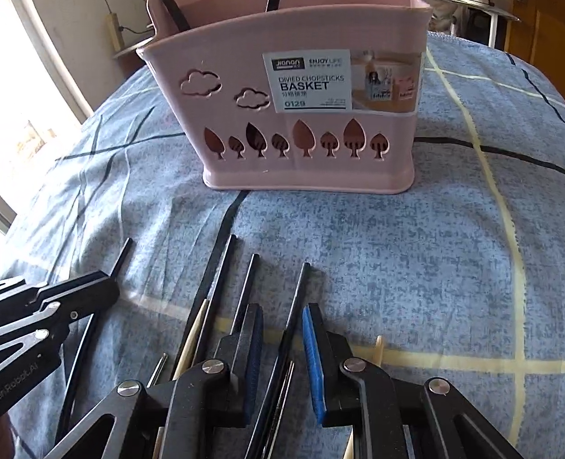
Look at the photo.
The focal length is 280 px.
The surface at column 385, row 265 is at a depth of 13.2 centimetres.
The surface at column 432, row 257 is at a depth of 12.8 centimetres.
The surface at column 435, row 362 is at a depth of 9.8 centimetres.
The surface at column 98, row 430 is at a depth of 4.6 centimetres.
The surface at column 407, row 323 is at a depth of 11.2 centimetres.
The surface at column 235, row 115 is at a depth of 14.2 centimetres.
